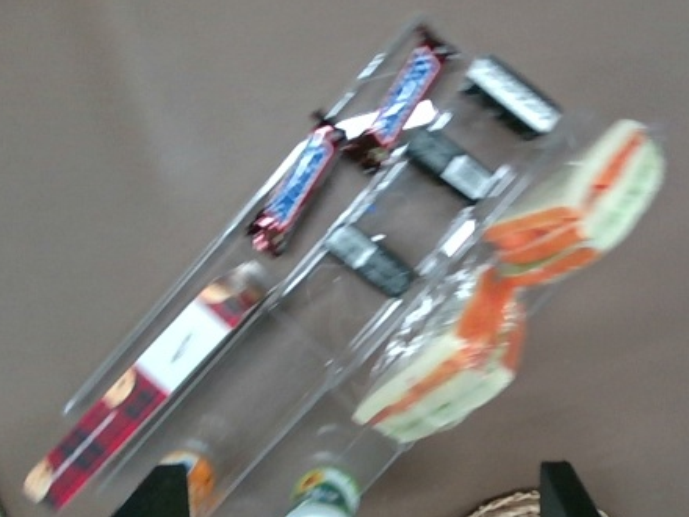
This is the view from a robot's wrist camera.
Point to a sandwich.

(587, 207)

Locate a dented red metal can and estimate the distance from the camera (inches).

I'd need a view that shows the dented red metal can, and this one doesn't.

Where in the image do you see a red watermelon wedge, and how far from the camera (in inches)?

No red watermelon wedge in view, so I can't say.

